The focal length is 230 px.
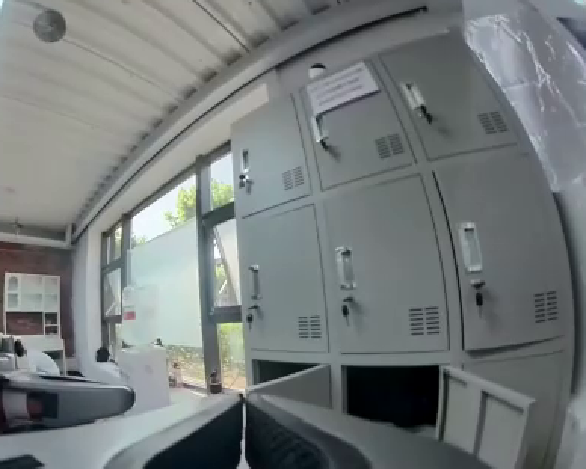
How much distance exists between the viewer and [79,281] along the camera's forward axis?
2772 millimetres

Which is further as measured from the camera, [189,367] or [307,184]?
[189,367]

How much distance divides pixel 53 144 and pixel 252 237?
264.5 cm

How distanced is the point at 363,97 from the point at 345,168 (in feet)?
0.834

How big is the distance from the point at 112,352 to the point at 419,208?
3.974 metres

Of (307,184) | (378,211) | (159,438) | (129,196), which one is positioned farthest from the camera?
(129,196)

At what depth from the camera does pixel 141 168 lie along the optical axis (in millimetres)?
2188

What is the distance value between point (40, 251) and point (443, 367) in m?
5.242

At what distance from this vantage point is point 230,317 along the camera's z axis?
5.210 feet

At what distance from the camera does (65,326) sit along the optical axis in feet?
8.345

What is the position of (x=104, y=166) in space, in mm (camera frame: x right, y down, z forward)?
(-2225, -950, 2217)

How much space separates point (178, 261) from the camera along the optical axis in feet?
6.870

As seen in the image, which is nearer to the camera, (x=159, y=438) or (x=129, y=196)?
(x=159, y=438)

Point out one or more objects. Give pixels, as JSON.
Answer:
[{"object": "open door", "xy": [485, 424]}]

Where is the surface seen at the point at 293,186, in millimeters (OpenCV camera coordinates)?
(4, -152, 726)

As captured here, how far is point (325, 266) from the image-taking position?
0.620 meters

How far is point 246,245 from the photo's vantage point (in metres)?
0.755

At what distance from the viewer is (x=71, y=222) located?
118.12 inches
